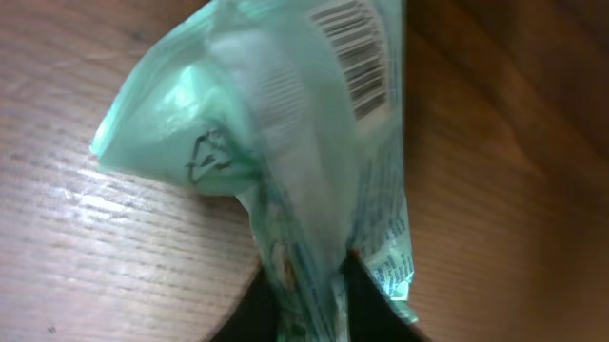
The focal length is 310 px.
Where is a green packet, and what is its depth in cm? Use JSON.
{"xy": [254, 117], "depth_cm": 8.0}
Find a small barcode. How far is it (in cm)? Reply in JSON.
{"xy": [345, 22], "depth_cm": 8.2}
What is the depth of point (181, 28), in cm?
7.8
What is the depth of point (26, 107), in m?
0.077
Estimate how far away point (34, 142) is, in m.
0.081
